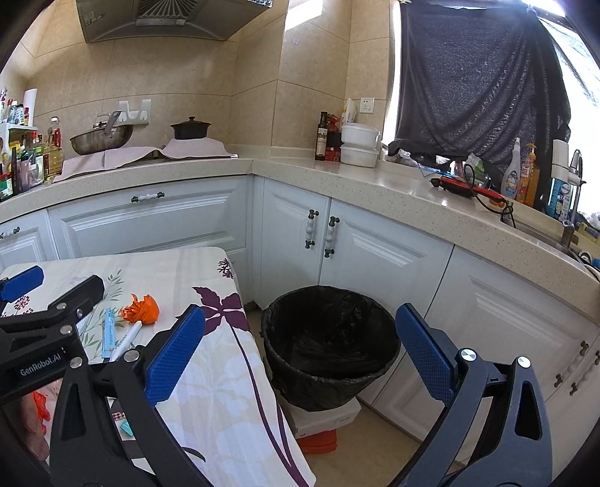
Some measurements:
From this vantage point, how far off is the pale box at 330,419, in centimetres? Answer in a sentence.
The camera sees the pale box at 330,419 at a depth of 44.0 centimetres.

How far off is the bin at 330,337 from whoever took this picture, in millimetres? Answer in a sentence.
The estimated depth of the bin at 330,337 from the camera is 520 millimetres.

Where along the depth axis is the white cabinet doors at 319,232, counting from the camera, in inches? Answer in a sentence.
The camera sees the white cabinet doors at 319,232 at a depth of 25.9 inches.

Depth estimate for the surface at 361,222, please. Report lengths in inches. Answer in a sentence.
The surface at 361,222 lies at roughly 21.4 inches from the camera.

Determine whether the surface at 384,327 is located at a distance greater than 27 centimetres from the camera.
Yes.

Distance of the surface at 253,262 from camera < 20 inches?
No.

